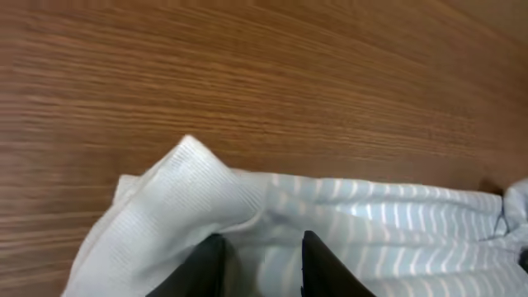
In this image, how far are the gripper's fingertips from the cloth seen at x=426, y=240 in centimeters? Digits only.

11.3

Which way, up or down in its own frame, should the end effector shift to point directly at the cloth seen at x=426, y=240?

down

